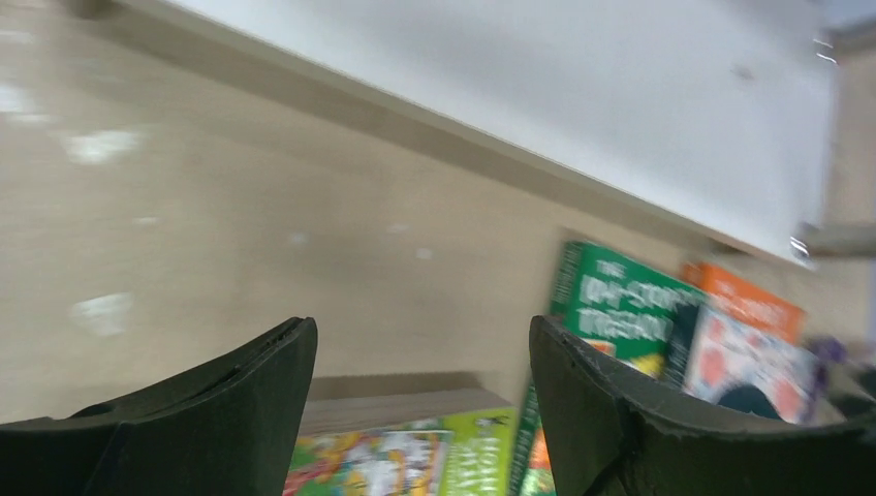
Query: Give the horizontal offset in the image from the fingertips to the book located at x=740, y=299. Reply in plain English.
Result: It comes to 0.252 metres to the right.
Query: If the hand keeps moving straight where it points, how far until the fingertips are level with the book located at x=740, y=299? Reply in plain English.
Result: Looks like 0.134 metres.
